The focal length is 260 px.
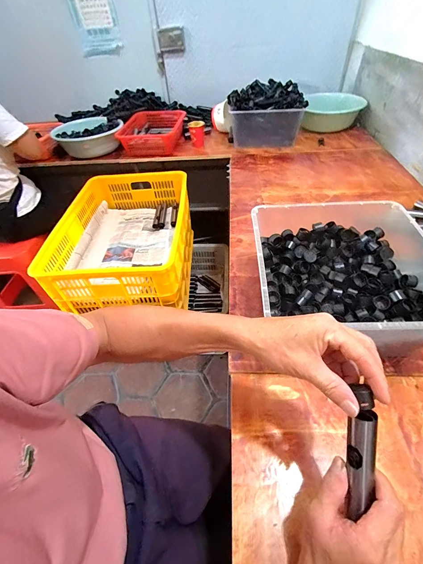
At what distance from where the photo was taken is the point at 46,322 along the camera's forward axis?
11.47 inches

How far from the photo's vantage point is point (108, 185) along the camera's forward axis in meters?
1.130

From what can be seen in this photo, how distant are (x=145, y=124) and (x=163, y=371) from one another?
1.132 metres

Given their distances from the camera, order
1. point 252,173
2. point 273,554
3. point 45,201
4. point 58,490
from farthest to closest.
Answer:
point 45,201
point 252,173
point 273,554
point 58,490

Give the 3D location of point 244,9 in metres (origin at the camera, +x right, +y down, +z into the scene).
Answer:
(0.162, -1.324, 1.269)

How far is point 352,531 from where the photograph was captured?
0.241m

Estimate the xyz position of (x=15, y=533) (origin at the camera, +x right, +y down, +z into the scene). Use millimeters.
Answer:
(-160, 206, 213)

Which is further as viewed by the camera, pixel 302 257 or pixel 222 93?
pixel 222 93

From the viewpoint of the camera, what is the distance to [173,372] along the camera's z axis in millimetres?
1140

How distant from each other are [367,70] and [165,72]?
36.94 inches

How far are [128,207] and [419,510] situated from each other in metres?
1.280

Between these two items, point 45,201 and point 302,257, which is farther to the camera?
point 45,201

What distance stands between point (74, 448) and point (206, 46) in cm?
166.9

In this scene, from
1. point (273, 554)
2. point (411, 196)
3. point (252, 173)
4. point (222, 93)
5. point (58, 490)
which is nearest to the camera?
point (58, 490)

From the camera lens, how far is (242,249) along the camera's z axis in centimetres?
67.5

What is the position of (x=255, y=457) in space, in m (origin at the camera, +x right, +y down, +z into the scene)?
(0.064, 0.254, 0.377)

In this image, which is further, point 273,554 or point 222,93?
point 222,93

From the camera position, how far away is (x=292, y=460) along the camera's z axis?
0.370m

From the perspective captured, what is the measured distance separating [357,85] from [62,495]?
1.711m

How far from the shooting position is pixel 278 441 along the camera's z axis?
0.387 metres

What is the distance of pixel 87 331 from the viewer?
329 mm

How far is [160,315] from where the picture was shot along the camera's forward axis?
1.189 feet

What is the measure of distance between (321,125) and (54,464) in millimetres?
1315
